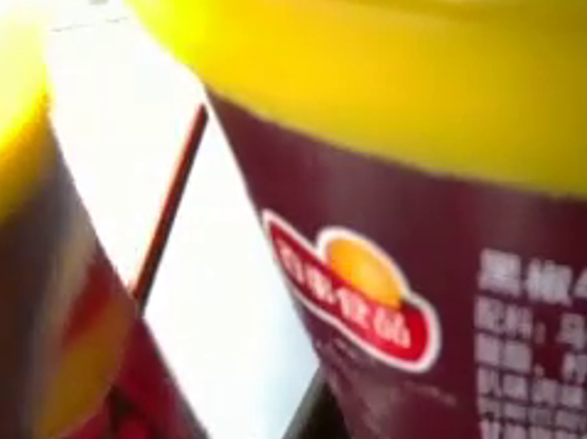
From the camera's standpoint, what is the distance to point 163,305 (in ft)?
1.208

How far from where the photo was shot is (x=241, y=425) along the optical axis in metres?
0.304

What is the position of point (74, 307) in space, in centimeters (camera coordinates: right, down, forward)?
(-3.5, 1.5, 14.5)

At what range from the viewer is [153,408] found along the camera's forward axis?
0.550 feet

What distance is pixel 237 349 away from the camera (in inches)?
13.17

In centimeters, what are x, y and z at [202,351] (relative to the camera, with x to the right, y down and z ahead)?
(-3.5, 5.4, 34.0)

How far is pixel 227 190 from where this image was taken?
42.6 cm

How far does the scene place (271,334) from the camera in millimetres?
337

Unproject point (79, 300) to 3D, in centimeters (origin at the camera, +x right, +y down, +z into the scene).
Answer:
(-3.5, 1.4, 14.7)

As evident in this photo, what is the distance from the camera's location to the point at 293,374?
31.6 cm

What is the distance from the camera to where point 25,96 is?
12.6cm

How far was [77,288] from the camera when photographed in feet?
0.479
